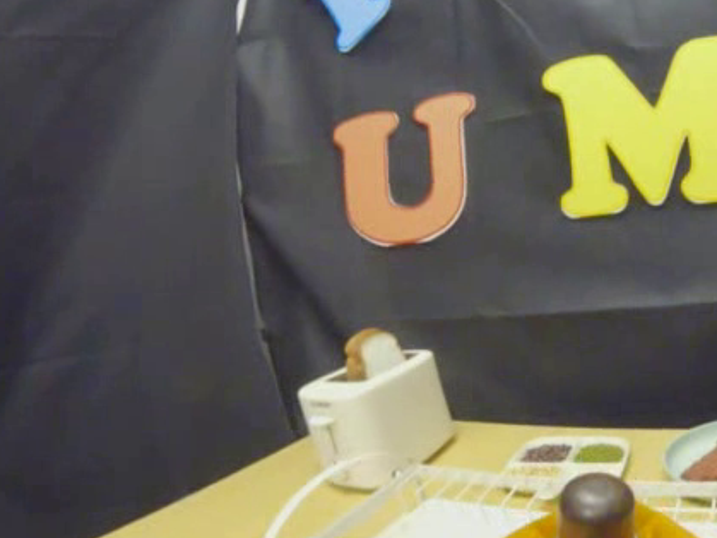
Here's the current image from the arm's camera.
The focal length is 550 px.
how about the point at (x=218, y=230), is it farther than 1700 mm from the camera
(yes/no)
no
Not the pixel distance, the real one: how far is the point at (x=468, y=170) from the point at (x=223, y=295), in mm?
around 654 mm
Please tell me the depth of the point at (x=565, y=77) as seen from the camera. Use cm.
around 84.7 cm
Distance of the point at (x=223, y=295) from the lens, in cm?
around 127.3 cm
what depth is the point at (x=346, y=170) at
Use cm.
around 114.8 cm
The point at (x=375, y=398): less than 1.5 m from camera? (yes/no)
yes
